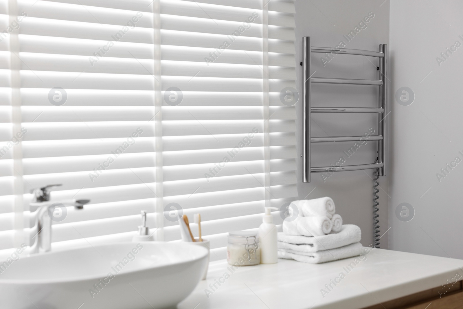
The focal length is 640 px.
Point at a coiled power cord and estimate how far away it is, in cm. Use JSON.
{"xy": [376, 206], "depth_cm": 237.4}
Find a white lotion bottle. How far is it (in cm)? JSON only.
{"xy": [268, 238], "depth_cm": 187.8}
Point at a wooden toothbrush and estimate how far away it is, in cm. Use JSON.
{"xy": [198, 224], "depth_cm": 181.0}
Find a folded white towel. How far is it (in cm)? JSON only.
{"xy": [324, 254], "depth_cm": 184.7}
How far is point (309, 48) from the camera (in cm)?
212.5
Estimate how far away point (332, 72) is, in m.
2.25
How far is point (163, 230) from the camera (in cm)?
188.0
